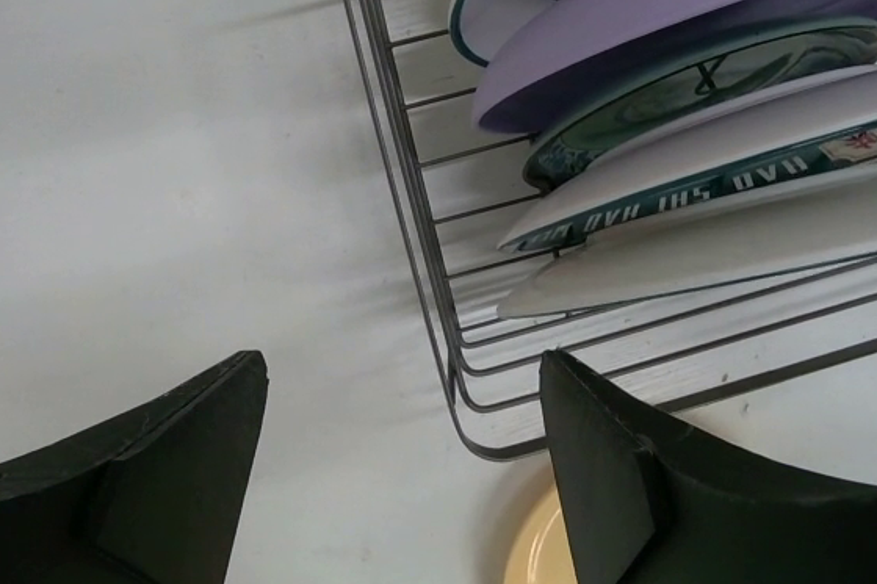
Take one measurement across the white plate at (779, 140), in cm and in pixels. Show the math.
True span ≈ 2.1 cm
Opposite edges: (700, 124), (720, 195)
Apparent span = √((720 - 700)² + (195 - 124)²) = 74 px
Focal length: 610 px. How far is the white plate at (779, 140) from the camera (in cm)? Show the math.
Depth = focal length × true span / apparent span = 610 × 2.1 / 74 = 17.3 cm
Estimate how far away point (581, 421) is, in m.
0.11
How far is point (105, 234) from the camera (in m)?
0.32
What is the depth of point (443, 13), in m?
0.32
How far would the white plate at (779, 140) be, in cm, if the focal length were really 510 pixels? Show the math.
Depth = focal length × true span / apparent span = 510 × 2.1 / 74 = 14.5 cm
